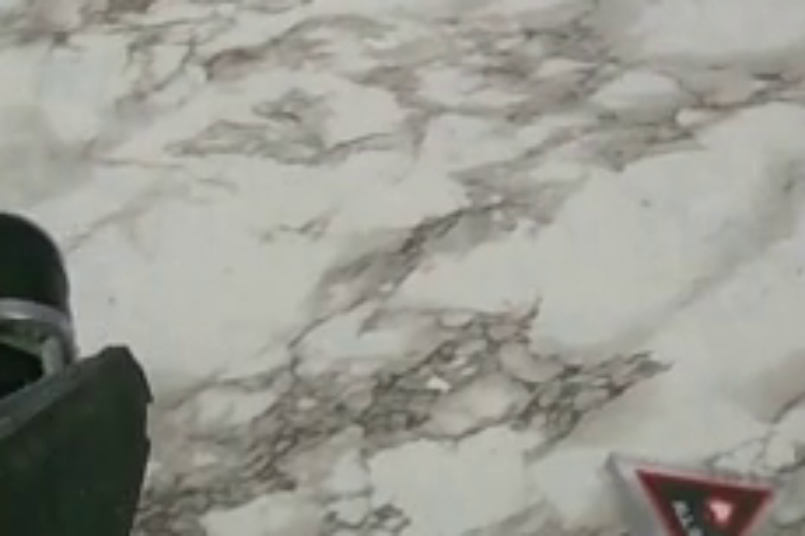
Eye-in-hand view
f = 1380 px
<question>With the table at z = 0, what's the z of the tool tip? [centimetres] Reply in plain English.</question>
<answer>The tool tip's height over the table is 32 cm.</answer>
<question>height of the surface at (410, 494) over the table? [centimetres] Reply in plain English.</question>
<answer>The surface at (410, 494) is 0 cm above the table.</answer>
